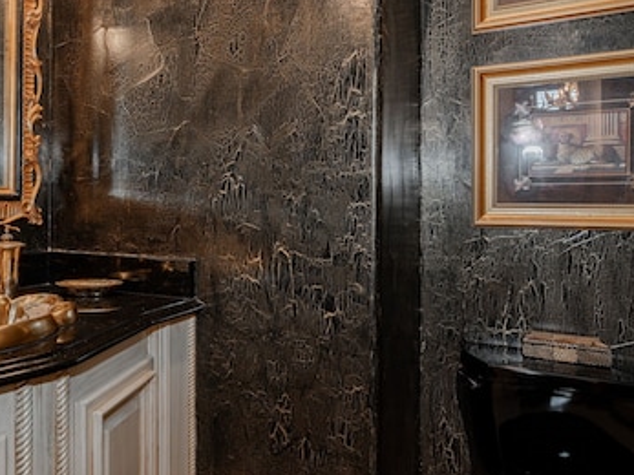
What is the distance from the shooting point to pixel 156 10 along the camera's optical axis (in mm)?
1443

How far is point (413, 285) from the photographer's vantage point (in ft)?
5.43

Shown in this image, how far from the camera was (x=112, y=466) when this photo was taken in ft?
3.61

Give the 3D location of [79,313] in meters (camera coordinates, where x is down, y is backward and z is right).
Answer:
(0.18, -1.18, -0.55)

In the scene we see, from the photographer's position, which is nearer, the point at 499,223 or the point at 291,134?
the point at 291,134

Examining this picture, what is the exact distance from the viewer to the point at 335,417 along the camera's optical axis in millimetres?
1340

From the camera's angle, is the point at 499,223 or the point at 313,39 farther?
the point at 499,223

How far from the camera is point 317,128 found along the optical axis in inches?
51.4

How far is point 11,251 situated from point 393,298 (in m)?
0.98

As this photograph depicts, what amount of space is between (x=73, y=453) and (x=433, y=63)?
4.62ft

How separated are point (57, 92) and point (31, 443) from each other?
44.2 inches

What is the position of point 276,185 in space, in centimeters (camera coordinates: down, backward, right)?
(-13, -135, -11)

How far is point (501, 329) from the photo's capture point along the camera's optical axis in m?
1.65

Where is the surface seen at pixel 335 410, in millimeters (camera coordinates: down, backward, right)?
(407, -1340, 32)

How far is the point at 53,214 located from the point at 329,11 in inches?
40.6

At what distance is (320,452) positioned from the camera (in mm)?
1355

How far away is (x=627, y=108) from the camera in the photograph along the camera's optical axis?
1.52 metres

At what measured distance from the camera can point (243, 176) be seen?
4.52 feet

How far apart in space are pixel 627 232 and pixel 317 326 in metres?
0.84

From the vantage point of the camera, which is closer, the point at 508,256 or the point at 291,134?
the point at 291,134

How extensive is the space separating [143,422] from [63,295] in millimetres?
424
